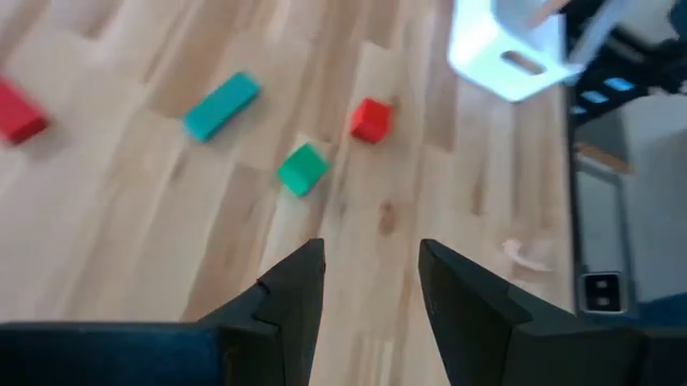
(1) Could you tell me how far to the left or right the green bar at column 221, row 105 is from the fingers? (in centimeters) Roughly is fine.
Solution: 12 cm left
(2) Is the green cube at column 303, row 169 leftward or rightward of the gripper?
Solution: Left
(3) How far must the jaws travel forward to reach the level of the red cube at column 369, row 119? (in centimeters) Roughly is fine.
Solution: Approx. 24 cm
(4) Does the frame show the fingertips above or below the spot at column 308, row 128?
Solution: Below
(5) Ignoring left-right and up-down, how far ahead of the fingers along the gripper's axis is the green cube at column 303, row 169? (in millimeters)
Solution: Approx. 186 mm
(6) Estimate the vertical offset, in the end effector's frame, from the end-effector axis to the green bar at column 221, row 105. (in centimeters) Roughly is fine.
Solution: 3 cm up
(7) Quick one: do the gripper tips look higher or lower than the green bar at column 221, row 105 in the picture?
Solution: Lower
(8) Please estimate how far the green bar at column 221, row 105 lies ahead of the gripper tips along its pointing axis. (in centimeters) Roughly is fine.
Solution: Approx. 21 cm
